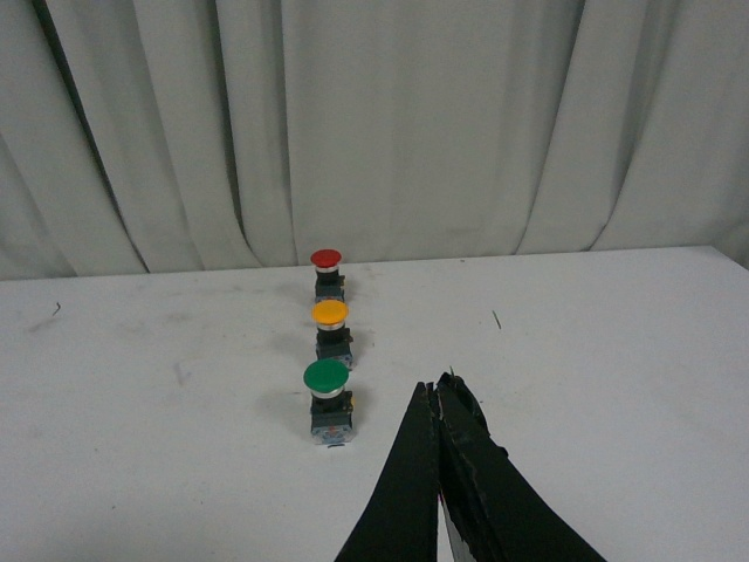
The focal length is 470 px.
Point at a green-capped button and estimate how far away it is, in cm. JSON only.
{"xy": [325, 375], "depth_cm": 38.7}
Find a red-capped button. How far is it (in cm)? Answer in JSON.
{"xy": [323, 258], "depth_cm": 57.3}
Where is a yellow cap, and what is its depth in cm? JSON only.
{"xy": [329, 313], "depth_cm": 46.9}
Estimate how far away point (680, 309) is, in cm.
58.5
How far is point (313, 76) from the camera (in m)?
0.54
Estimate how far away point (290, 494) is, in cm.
38.1
